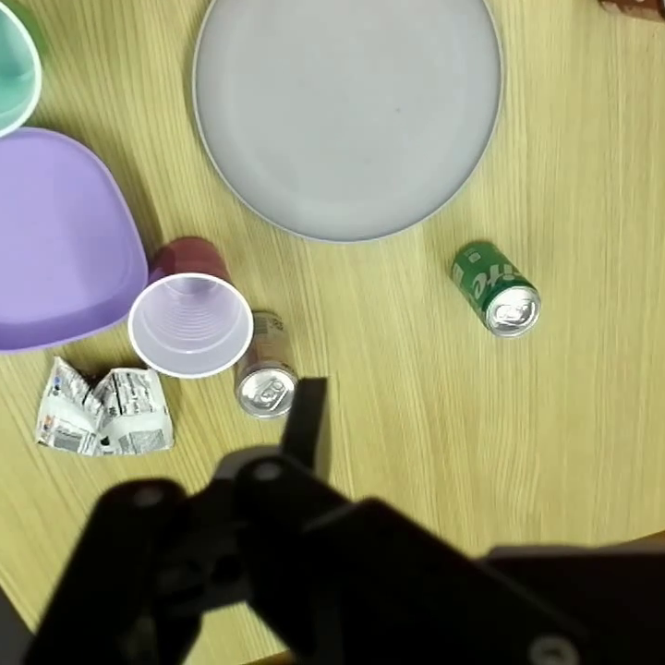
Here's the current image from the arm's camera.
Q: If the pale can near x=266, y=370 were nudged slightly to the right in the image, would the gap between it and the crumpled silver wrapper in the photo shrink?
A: no
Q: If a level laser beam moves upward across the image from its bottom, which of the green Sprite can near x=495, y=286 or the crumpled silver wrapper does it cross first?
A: the crumpled silver wrapper
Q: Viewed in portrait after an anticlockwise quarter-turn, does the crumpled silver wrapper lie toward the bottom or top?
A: bottom
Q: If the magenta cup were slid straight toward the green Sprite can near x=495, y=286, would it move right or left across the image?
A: right
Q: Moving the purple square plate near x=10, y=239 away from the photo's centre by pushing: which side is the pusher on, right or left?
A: right
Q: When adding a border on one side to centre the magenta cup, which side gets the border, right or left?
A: left
